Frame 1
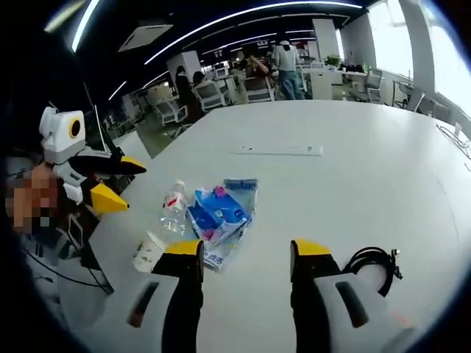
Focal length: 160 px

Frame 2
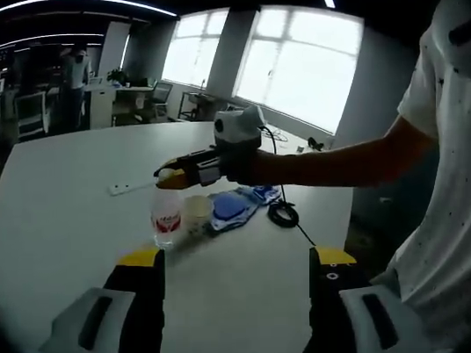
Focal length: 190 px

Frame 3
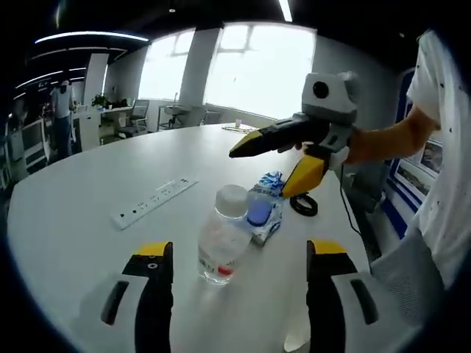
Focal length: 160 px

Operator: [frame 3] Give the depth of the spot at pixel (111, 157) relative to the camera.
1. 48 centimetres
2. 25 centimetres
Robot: 1.
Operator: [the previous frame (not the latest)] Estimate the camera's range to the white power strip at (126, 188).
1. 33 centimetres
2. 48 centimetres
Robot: 2.
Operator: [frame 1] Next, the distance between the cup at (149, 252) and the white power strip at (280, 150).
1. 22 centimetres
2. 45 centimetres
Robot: 2.
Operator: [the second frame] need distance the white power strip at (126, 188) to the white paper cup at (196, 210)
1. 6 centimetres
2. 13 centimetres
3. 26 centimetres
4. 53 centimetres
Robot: 3.
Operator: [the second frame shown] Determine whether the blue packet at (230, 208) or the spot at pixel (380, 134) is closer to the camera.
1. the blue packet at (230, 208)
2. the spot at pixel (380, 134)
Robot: 1.
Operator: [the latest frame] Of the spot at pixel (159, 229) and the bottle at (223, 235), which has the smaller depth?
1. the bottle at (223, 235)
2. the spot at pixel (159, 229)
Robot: 1.
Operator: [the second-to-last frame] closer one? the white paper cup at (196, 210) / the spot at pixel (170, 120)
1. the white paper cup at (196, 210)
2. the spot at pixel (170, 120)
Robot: 1.
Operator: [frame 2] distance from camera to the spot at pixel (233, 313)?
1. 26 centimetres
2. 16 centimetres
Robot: 1.
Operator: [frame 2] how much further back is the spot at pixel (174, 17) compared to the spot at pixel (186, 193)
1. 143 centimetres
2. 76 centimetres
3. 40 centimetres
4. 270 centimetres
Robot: 4.
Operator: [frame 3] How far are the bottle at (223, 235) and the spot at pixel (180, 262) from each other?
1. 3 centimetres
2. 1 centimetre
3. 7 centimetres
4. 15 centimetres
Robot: 4.
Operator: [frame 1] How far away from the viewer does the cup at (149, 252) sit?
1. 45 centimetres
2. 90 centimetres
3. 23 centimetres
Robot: 3.
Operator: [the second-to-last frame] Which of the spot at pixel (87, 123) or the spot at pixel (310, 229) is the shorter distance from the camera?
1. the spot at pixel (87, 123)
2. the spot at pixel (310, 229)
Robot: 2.
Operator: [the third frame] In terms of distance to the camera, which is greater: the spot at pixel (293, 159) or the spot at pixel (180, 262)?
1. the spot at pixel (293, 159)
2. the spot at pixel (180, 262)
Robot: 1.
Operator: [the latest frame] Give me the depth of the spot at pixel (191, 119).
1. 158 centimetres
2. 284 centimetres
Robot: 1.
